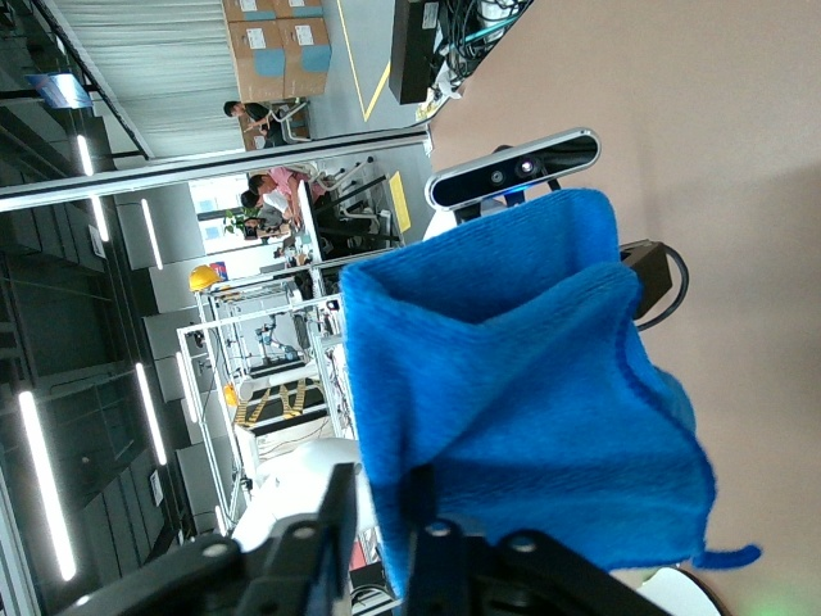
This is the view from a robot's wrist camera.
Q: Estimate depth: the towel at pixel (x=503, y=372).
A: 5.7 inches
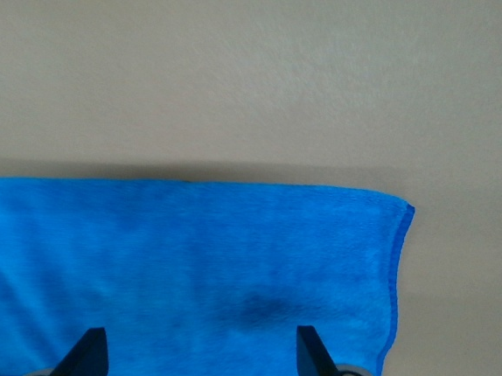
Q: Estimate depth: the towel at pixel (x=199, y=275).
A: 8.4 inches
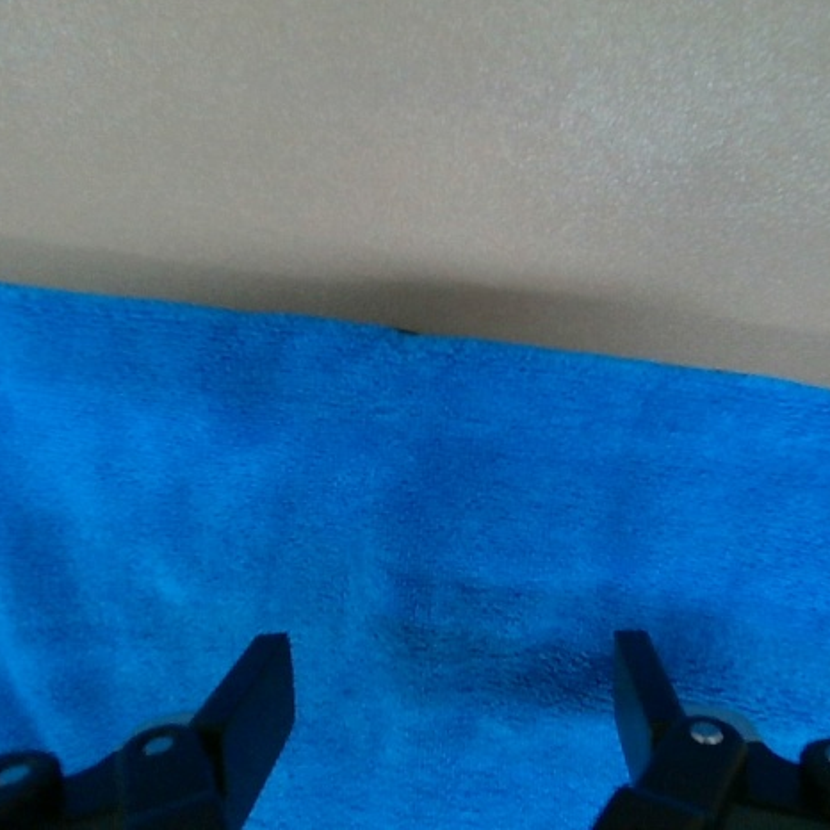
Q: Estimate depth: the towel at pixel (x=162, y=483).
A: 6.5 inches
